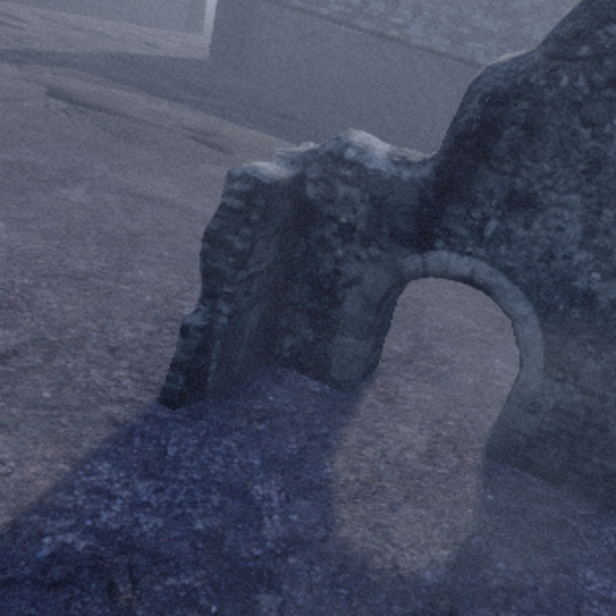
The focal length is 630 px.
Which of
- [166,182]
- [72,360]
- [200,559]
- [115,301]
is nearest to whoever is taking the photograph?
[200,559]

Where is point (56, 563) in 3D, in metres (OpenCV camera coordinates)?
(-1.30, 1.33, 3.14)

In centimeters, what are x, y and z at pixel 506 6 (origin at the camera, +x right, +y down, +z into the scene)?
(800, -1156, 2751)

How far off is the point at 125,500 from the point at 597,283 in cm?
352

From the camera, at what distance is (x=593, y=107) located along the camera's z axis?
433cm

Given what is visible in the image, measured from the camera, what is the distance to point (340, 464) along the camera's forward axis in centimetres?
453

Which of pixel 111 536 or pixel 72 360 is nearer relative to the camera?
pixel 111 536

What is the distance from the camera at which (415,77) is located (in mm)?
27431

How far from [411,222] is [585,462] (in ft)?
7.68

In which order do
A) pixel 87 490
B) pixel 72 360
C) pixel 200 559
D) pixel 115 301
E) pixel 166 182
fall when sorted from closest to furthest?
pixel 200 559, pixel 87 490, pixel 72 360, pixel 115 301, pixel 166 182

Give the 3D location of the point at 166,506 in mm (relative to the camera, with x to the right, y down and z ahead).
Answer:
(-853, 1220, 3716)

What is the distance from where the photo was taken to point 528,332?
15.7 feet

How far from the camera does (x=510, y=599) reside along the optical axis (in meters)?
3.61

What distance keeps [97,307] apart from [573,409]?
4209 millimetres

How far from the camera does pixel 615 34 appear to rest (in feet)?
13.8

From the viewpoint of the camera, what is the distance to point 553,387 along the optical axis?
480cm

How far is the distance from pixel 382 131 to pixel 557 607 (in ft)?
71.5

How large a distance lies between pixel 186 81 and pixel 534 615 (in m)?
20.8

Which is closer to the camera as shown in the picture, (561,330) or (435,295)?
(561,330)

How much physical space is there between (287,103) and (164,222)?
16.2 meters

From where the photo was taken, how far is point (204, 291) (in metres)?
4.69

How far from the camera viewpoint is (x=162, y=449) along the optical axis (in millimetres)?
4224

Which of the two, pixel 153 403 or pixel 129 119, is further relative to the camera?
pixel 129 119
